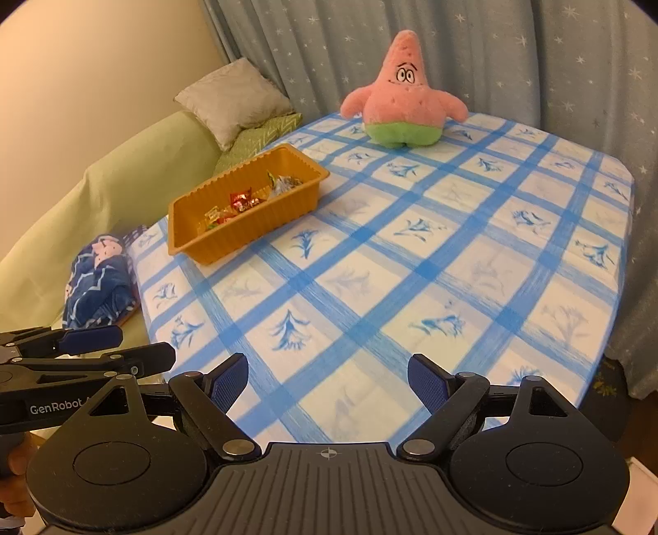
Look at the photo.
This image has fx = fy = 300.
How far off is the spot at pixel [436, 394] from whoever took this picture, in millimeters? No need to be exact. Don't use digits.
One hundred one millimetres

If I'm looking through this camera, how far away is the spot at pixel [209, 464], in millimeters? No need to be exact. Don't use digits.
Fifty-two millimetres

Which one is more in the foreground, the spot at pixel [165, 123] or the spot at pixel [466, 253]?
The spot at pixel [466, 253]

